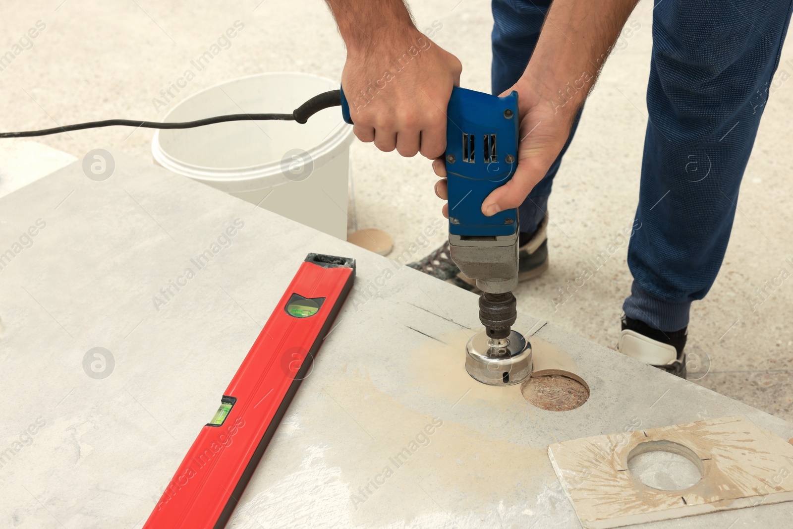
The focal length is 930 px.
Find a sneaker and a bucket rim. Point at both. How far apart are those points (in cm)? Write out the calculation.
Sneaker: pixel (525, 261), depth ≈ 146.8 cm
Bucket rim: pixel (254, 170), depth ≈ 131.9 cm
Difference across the image ≈ 42.5 cm
Depth difference = 146.8 - 131.9 = 14.9 cm
Straight-line distance = √(difference across the image² + depth difference²) = √(42.5² + 14.9²) = 45.0 cm
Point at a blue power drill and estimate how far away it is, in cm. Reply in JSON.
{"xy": [481, 232], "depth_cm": 90.9}
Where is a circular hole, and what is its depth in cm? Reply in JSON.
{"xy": [664, 465], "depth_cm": 88.8}
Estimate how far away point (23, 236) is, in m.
1.169
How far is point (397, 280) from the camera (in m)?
1.080
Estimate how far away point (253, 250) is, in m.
1.129
